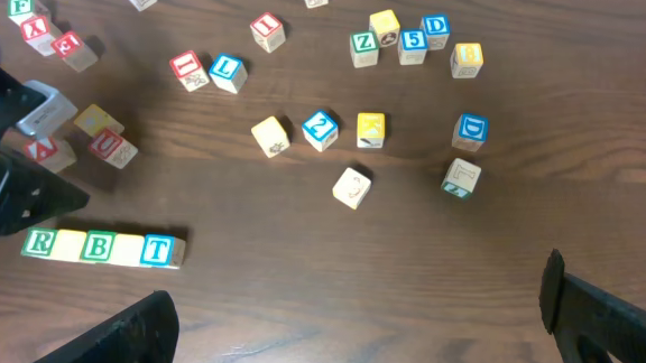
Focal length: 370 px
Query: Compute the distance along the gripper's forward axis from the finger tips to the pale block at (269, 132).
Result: 31.8 cm
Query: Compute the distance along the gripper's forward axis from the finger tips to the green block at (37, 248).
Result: 22.8 cm
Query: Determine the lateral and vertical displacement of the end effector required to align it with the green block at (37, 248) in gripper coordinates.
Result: Left 31.9 cm, down 14.2 cm
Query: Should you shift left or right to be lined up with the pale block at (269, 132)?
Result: Left
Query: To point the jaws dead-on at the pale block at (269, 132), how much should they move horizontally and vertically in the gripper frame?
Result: Left 9.3 cm, down 4.8 cm
